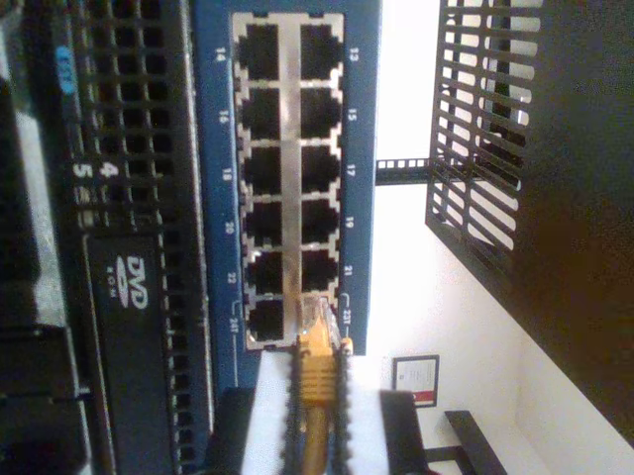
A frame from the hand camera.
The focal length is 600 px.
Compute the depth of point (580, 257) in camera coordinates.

roughly 335 mm

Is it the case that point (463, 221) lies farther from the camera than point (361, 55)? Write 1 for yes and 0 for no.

1

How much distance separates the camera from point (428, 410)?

roughly 3069 mm

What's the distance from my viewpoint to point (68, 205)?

roughly 132 mm

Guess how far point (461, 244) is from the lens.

roughly 502 mm

